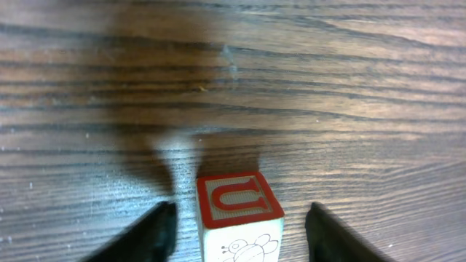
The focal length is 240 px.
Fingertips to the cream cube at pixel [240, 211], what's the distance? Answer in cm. About 1.0 centimetres.
